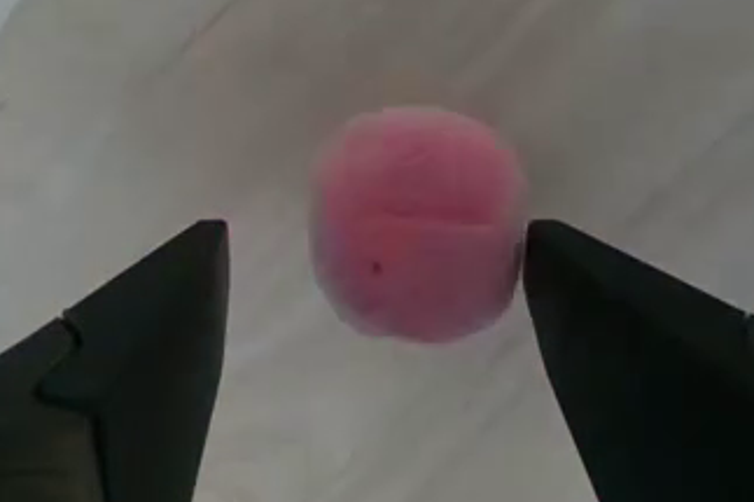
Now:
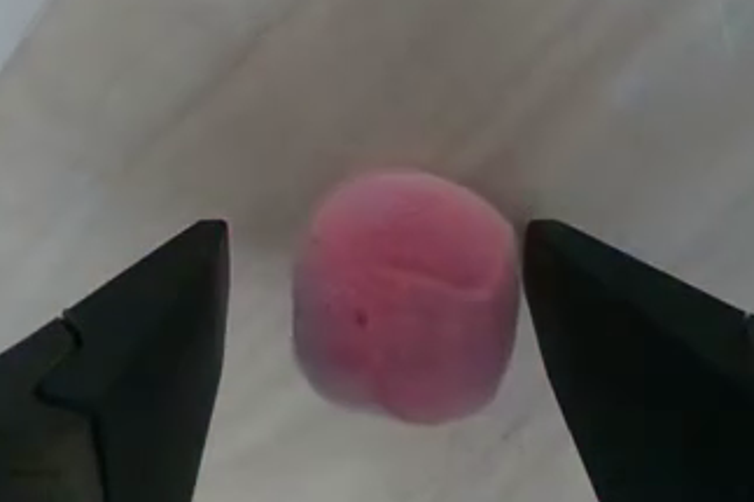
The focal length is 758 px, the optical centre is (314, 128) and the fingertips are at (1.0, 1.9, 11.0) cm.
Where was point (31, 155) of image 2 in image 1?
[58, 70]
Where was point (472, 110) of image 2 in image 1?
[475, 37]
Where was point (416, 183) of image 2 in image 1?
[422, 119]
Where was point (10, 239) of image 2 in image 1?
[38, 151]
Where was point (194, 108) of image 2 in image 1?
[211, 30]
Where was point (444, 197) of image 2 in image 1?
[448, 134]
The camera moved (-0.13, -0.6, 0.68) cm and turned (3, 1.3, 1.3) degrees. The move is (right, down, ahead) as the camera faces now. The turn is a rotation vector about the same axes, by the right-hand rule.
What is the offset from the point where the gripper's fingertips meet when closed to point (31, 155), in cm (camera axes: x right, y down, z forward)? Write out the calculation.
Same point in image 1: (58, 70)
Lens distortion: small
With the camera's turn undone = (58, 70) rotated by (-3, -1.3, -1.3) degrees = (39, 116)
Disparity in y = 116 − 155 = -39 px
Pixels from centre = 116 − 128 = -12 px
Depth = (focal length × move down − pixels from centre × move ahead) ÷ disparity = (758 × (-0.6) − (-12) × 0.68) ÷ (-39) = (-454.8 − (-8.16)) ÷ (-39) = -446.64 ÷ (-39) = 11.5 cm
Right of the camera = (x − centre x) × depth ÷ focal length = (31 − 314) × 11.5 ÷ 758 = -4.3 cm
Down from the camera = (y − centre y) × depth ÷ focal length = (155 − 128) × 11.5 ÷ 758 = 0.4 cm
From the fingertips = (right, down, depth) − fingertips = (-4.3, 0.4, 11.5) − (1.0, 1.9, 11.0) = (-5.3, -1.5, 0.5) cm
Between the fingers? no
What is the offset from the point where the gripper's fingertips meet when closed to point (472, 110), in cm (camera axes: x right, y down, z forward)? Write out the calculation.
Same point in image 1: (475, 37)
Lens distortion: small
With the camera's turn undone = (475, 37) rotated by (-3, -1.3, -1.3) degrees = (455, 74)
Disparity in y = 74 − 110 = -36 px
Pixels from centre = 74 − 128 = -54 px
Depth = (focal length × move down − pixels from centre × move ahead) ÷ disparity = (758 × (-0.6) − (-54) × 0.68) ÷ (-36) = (-454.8 − (-36.72)) ÷ (-36) = -418.08 ÷ (-36) = 11.6 cm
Right of the camera = (x − centre x) × depth ÷ focal length = (472 − 314) × 11.6 ÷ 758 = 2.4 cm
Down from the camera = (y − centre y) × depth ÷ focal length = (110 − 128) × 11.6 ÷ 758 = -0.3 cm
From the fingertips = (right, down, depth) − fingertips = (2.4, -0.3, 11.6) − (1.0, 1.9, 11.0) = (1.4, -2.2, 0.6) cm
Between the fingers? no
